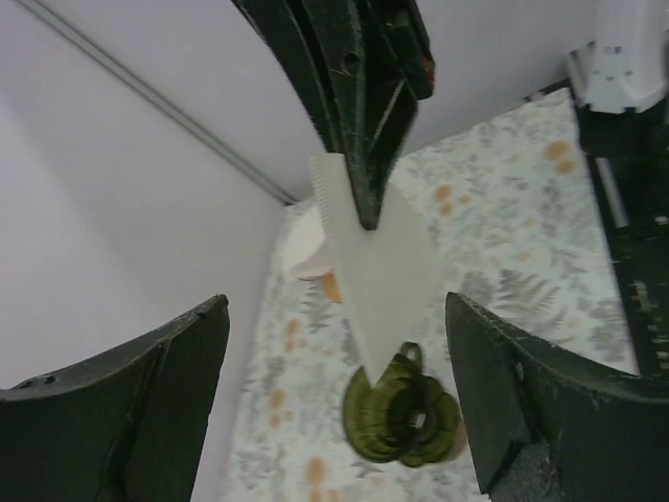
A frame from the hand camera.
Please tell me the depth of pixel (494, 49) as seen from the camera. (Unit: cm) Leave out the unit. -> 74.1
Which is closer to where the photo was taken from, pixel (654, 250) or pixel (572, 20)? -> pixel (654, 250)
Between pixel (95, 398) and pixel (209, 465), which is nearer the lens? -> pixel (95, 398)
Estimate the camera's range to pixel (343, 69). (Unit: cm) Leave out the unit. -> 18.3
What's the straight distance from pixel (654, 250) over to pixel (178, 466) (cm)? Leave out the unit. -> 58.9
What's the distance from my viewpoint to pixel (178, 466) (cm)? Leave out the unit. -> 10.3
